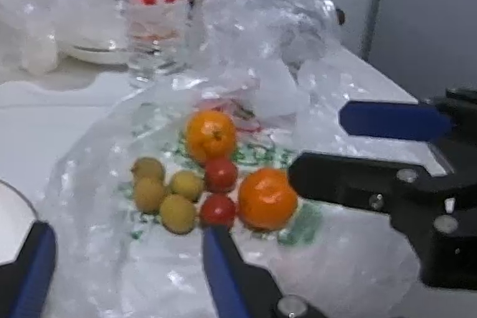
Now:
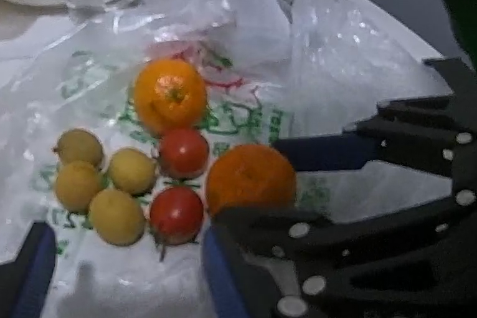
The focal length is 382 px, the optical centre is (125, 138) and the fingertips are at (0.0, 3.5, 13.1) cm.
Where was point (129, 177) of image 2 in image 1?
[185, 188]
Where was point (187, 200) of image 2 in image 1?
[226, 203]
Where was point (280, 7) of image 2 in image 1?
[290, 73]
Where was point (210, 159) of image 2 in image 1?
[239, 180]
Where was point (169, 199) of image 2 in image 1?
[213, 202]
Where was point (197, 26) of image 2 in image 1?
[232, 88]
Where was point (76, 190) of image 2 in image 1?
[151, 195]
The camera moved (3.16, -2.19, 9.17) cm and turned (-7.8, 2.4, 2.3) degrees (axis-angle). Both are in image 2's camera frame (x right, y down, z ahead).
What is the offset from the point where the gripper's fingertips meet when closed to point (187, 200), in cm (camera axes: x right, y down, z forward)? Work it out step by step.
Match in image 1: (226, 203)
Lens distortion: small
With the camera's turn undone = (226, 203) rotated by (7.8, -2.4, -2.3) degrees = (209, 146)
Shift in y = 146 - 200 = -54 px
Pixels from centre = 146 - 138 = 8 px
Depth = (focal length * move down - pixels from centre * move ahead) / shift = (382 * (-2.19) - 8 * 9.17) / (-54) = (-836.58 - 73.36) / (-54) = -909.94 / (-54) = 16.9 cm
Right of the camera = (x - centre x) * depth / focal length = (187 - 125) * 16.9 / 382 = 2.7 cm
Down from the camera = (y - centre y) * depth / focal length = (200 - 138) * 16.9 / 382 = 2.7 cm
Offset = (right, down, depth) - fingertips = (2.7, 2.7, 16.9) - (0.0, 3.5, 13.1) = (2.7, -0.8, 3.8) cm
Between the fingers? no
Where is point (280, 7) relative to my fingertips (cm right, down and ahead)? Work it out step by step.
Match in image 1: (290, 73)
Lens distortion: too large to triangulate
Depth ≈ 23.7 cm
Right of the camera ≈ 10.7 cm
Down from the camera ≈ -9.0 cm
Offset = (right, down, depth) - fingertips = (10.7, -9.0, 23.7) - (0.0, 3.5, 13.1) = (10.7, -12.5, 10.6) cm
Between the fingers? no
